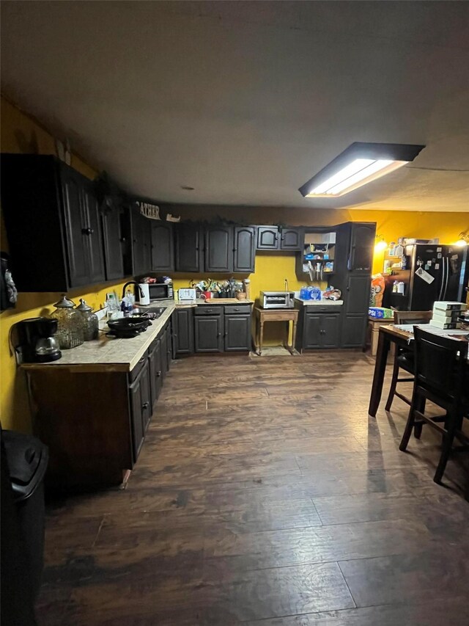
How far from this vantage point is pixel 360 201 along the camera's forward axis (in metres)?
3.96

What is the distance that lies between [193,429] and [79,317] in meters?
1.38

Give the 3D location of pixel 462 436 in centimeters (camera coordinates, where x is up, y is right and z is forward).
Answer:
(-85, 157, 185)

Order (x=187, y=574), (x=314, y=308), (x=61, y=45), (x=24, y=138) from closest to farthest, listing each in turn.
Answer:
1. (x=61, y=45)
2. (x=187, y=574)
3. (x=24, y=138)
4. (x=314, y=308)

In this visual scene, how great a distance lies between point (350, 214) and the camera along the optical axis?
15.6ft

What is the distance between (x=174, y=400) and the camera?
9.77 ft

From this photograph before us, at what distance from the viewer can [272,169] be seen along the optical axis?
257 cm

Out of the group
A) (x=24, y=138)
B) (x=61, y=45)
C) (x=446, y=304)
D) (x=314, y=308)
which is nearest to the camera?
(x=61, y=45)

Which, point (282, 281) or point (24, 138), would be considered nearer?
point (24, 138)

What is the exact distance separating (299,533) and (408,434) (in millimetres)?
1248

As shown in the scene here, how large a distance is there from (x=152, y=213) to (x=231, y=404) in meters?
2.85

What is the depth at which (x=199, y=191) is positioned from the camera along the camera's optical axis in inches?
135

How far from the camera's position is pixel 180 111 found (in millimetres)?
1582

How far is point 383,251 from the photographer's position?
16.0 feet

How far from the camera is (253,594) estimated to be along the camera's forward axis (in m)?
1.26

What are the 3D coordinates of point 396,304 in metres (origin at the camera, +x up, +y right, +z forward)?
(0.15, 2.80, 4.66)

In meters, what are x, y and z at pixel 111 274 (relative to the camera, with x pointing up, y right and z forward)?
(0.35, -1.13, 2.45)

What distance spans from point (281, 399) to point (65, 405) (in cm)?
209

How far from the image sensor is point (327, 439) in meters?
2.37

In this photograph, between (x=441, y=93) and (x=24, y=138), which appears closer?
(x=441, y=93)

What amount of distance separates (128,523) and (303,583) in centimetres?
101

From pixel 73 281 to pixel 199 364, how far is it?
2532 millimetres

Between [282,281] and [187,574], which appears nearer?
[187,574]
